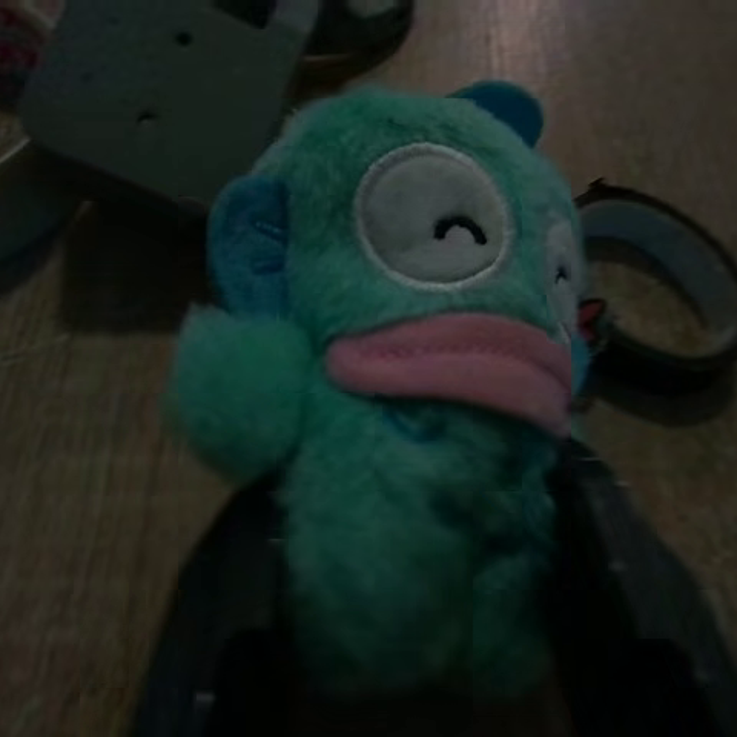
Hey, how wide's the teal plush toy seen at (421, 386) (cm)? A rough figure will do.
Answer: 5 centimeters
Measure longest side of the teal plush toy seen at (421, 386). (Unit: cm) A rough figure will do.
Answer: 8 centimeters
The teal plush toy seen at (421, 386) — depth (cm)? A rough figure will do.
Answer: 8 centimeters
